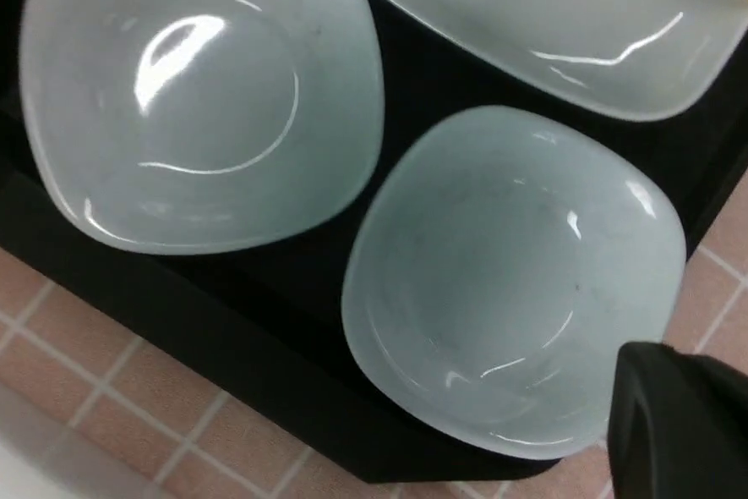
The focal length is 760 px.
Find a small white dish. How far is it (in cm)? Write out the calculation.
Position in the image: (516, 267)
Endpoints: (425, 422), (593, 141)
Size in pixels = √((593 − 425)² + (422 − 141)²) = 327 px
Real size ≈ 12.4 cm
Distance = focal length × real size ÷ size in pixels = 760 × 12.4 ÷ 327 = 28.8 cm
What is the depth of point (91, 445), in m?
0.287
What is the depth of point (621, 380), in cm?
11.0
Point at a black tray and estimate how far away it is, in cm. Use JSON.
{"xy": [235, 309], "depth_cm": 27.3}
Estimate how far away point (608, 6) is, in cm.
32.0
